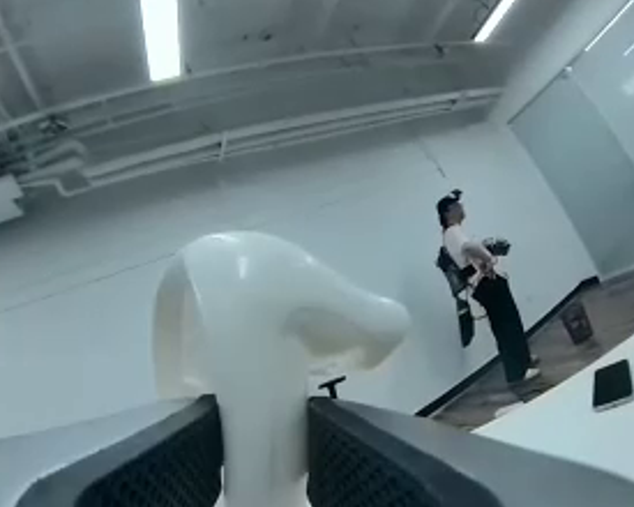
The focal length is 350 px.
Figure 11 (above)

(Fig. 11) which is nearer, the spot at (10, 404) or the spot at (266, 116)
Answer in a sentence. That's the spot at (10, 404).
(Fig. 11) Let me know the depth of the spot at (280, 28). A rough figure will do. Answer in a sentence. The depth is 10 feet.
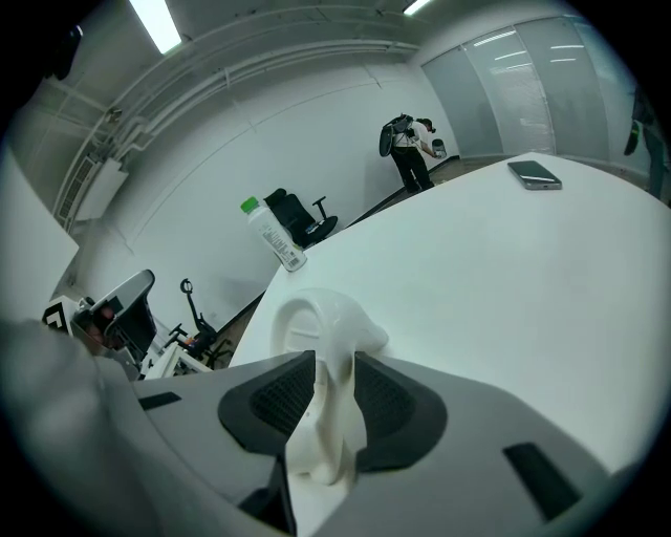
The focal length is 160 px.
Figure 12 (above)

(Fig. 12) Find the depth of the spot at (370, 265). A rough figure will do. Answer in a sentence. The camera is 1 foot from the spot at (370, 265).
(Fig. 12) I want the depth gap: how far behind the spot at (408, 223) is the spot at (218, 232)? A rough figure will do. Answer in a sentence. My estimate is 5 feet.
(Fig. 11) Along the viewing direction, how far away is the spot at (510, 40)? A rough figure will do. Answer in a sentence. It's 12 feet away.
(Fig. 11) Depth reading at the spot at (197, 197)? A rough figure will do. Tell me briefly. Estimated at 10 feet.
